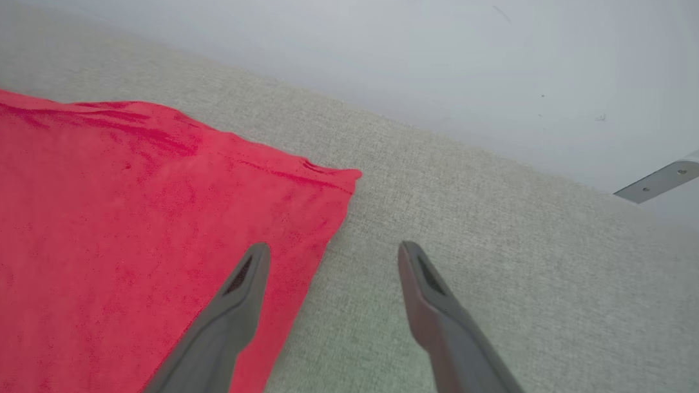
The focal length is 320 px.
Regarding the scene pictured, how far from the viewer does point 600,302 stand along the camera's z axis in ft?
0.681

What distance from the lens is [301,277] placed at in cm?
17.6

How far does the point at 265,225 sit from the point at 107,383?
0.107 meters

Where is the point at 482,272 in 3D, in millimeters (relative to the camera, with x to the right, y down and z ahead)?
(81, 46, 201)

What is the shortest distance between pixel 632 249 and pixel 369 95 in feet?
0.900

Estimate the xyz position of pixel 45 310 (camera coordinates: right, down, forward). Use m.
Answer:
(-0.157, 0.059, 0.149)

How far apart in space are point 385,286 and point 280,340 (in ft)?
0.212

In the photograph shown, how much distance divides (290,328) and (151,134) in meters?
0.159

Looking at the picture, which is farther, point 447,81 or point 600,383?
point 447,81

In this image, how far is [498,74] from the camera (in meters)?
0.311

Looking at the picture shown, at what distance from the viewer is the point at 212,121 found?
22.2 cm

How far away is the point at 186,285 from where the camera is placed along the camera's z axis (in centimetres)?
16.5

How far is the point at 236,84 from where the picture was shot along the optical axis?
0.245 meters

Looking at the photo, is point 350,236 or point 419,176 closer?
point 350,236

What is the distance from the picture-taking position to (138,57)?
24.3cm

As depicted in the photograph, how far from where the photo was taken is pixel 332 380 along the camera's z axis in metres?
0.158

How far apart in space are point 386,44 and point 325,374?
0.288 metres

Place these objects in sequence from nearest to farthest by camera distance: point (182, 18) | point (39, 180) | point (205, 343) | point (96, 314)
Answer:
point (205, 343) → point (96, 314) → point (39, 180) → point (182, 18)

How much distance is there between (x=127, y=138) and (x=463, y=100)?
12.31 inches

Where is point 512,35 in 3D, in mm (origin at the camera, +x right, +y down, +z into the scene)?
(138, -137, 276)

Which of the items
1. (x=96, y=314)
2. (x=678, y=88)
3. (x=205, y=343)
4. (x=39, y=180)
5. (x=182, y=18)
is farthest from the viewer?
(x=182, y=18)

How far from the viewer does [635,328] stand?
8.05 inches

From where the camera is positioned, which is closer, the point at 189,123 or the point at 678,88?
the point at 189,123
